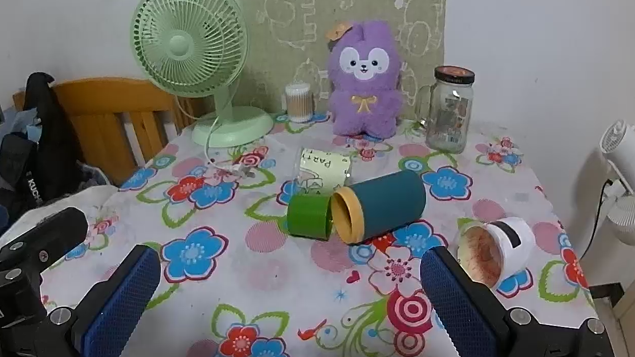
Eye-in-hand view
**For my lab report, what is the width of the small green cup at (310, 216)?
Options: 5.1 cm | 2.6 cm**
5.1 cm

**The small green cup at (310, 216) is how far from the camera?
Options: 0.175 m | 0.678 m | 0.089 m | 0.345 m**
0.345 m

